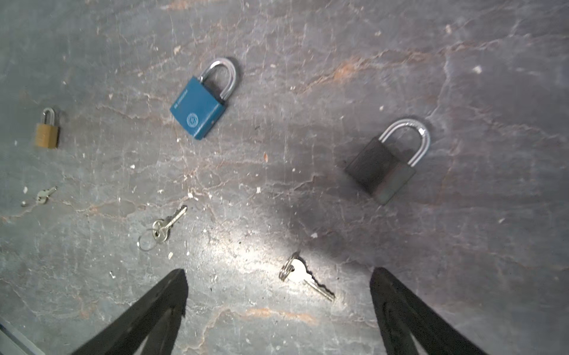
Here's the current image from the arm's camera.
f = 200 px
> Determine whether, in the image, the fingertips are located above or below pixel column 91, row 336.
above
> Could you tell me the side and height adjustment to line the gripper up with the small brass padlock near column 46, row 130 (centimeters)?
25.5 centimetres to the left, 2.5 centimetres up
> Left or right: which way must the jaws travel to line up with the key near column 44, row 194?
left
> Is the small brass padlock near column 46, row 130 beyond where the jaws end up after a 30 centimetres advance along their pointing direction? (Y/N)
N
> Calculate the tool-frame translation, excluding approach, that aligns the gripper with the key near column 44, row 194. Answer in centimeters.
26.9 centimetres to the left, 4.0 centimetres down
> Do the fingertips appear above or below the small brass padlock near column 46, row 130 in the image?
below
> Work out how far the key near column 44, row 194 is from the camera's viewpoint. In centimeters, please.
roughly 23.0 centimetres
